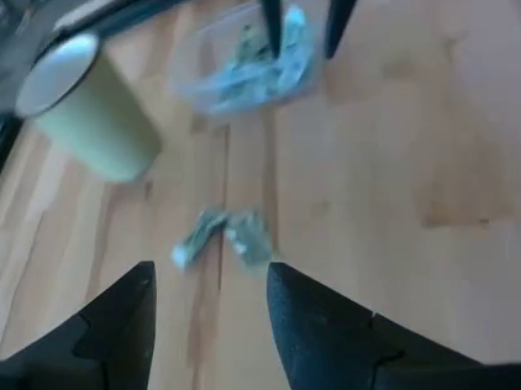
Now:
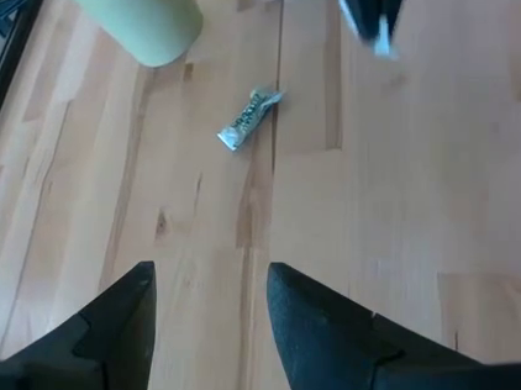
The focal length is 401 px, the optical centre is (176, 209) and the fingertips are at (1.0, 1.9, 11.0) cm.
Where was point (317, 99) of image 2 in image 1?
[257, 220]
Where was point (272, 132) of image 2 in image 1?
[218, 251]
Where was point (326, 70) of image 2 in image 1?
[264, 194]
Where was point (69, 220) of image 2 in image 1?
[37, 330]
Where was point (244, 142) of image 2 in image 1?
[194, 260]
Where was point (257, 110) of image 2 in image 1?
[204, 229]
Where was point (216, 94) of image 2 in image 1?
[171, 212]
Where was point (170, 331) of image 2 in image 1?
out of view
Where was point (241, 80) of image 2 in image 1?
[192, 200]
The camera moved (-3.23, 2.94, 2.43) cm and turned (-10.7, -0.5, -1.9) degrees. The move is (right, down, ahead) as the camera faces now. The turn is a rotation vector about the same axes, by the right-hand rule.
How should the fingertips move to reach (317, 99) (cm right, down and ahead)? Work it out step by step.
In image 1: (257, 220)
Lens distortion: small
Corrected for the turn = (257, 220) rotated by (10.7, 0.5, 1.9) degrees = (262, 147)
Shift in x = 262 - 317 = -55 px
Pixels from centre = 262 - 176 = 86 px
Depth = (focal length · move right - pixels from centre · move ahead) / shift = (401 · (-3.23) - 86 · 2.43) / (-55) = (-1295.23 - 208.98) / (-55) = -1504.21 / (-55) = 27.3 cm
Right of the camera = (x - centre x) · depth / focal length = (317 - 176) · 27.3 / 401 = 9.6 cm
Down from the camera = (y - centre y) · depth / focal length = (99 - 209) · 27.3 / 401 = -7.5 cm
Offset = (right, down, depth) - fingertips = (9.6, -7.5, 27.3) - (1.0, 1.9, 11.0) = (8.6, -9.4, 16.3) cm
Between the fingers? no
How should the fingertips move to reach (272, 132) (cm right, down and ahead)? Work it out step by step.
In image 1: (218, 251)
Lens distortion: small
Corrected for the turn = (218, 251) rotated by (10.7, 0.5, 1.9) degrees = (221, 177)
Shift in x = 221 - 272 = -51 px
Pixels from centre = 221 - 176 = 45 px
Depth = (focal length · move right - pixels from centre · move ahead) / shift = (401 · (-3.23) - 45 · 2.43) / (-51) = (-1295.23 - 109.35) / (-51) = -1404.58 / (-51) = 27.5 cm
Right of the camera = (x - centre x) · depth / focal length = (272 - 176) · 27.5 / 401 = 6.6 cm
Down from the camera = (y - centre y) · depth / focal length = (132 - 209) · 27.5 / 401 = -5.3 cm
Offset = (right, down, depth) - fingertips = (6.6, -5.3, 27.5) - (1.0, 1.9, 11.0) = (5.6, -7.2, 16.5) cm
Between the fingers? no
